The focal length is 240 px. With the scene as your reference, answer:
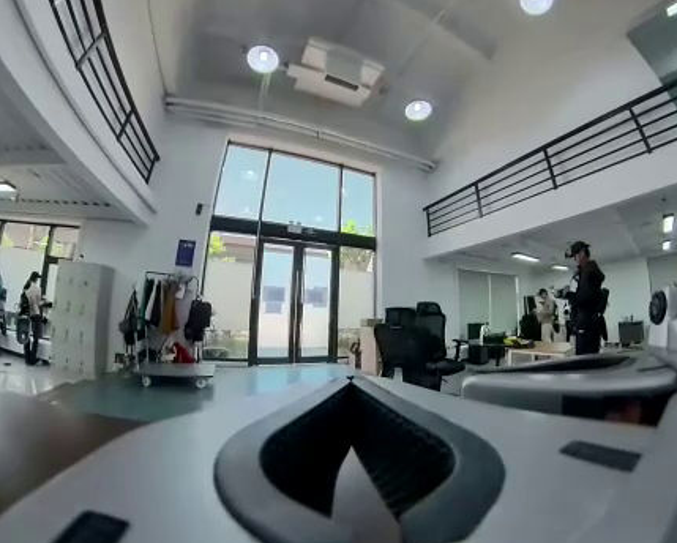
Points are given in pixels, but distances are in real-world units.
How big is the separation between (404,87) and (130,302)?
271.25 inches

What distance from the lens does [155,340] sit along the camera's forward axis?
10.476 feet

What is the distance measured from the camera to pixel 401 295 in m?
5.40

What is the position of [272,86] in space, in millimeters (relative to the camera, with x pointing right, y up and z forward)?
(-1485, 4005, 4260)

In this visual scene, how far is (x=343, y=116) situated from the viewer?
16.807 feet

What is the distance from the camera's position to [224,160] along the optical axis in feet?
14.80

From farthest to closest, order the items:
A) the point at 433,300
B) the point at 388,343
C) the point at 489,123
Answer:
the point at 433,300 → the point at 489,123 → the point at 388,343

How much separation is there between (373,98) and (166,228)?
206.82 inches

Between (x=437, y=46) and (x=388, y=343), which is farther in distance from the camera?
(x=437, y=46)

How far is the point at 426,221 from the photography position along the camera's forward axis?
5995 mm

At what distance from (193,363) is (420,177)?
6.79m

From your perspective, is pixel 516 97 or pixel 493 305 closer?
pixel 516 97

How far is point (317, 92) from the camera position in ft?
13.62

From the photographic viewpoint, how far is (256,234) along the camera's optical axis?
4.64m

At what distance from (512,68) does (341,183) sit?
15.140 feet

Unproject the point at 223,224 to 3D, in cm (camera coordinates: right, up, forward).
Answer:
(-226.0, 89.5, 437.6)

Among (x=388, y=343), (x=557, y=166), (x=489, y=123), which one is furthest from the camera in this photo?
(x=489, y=123)

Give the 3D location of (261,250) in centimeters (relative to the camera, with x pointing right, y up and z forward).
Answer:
(-156.0, 42.2, 467.7)

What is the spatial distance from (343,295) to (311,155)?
3.38m

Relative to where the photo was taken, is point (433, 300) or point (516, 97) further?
point (433, 300)

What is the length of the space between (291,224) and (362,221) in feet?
5.68

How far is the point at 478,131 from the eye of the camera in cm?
428.3

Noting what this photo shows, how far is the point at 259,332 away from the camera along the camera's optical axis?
4506mm
